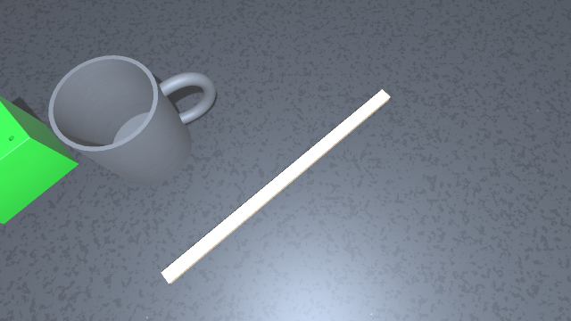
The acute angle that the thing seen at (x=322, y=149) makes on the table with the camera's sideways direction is 41 deg.
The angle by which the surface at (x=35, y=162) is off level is 90 deg.
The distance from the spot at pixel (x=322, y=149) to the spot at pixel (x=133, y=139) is 6 inches.
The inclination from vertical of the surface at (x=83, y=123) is 0 deg.
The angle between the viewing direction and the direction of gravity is 19 deg.
